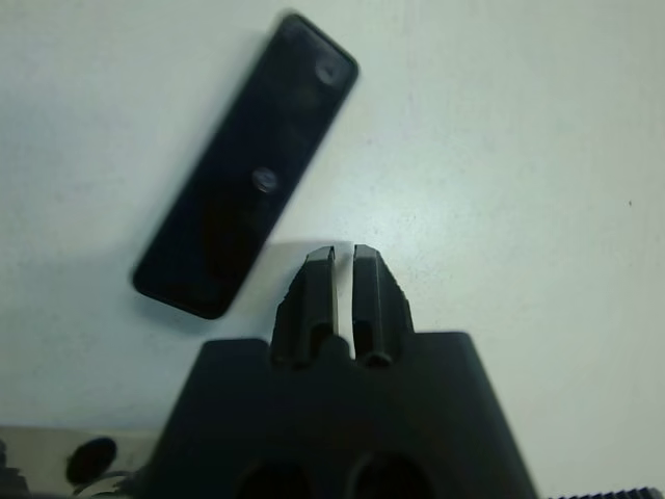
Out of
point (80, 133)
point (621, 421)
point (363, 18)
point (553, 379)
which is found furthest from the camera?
point (621, 421)

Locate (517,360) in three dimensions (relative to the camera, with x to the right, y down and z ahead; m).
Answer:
(0.093, 0.050, 0.165)

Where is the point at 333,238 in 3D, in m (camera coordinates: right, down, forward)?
(-0.004, -0.011, 0.119)

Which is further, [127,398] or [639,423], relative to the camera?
[639,423]

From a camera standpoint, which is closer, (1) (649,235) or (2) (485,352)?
(2) (485,352)

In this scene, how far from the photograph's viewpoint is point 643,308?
0.19 m

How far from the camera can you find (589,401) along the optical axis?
192 millimetres

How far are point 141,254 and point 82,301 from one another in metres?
0.02

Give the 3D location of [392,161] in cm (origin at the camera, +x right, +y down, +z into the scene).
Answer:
(1.9, -4.2, 12.2)

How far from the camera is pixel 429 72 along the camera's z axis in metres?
0.12

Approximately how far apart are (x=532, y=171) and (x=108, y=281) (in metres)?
0.18

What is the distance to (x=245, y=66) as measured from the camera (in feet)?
0.32

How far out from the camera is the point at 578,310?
0.570ft

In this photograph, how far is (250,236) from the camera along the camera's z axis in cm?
9.9

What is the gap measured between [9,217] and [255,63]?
0.08 metres

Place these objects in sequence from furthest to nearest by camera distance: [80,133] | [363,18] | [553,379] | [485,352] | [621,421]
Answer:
[621,421]
[553,379]
[485,352]
[363,18]
[80,133]

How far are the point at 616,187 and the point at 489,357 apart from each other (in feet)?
0.38

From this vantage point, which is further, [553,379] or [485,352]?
[553,379]

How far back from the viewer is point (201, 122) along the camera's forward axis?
0.10m

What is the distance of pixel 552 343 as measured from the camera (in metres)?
0.17

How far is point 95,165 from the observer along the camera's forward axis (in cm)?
9.0

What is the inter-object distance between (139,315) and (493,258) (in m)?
0.15

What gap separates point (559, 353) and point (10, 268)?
24.2cm
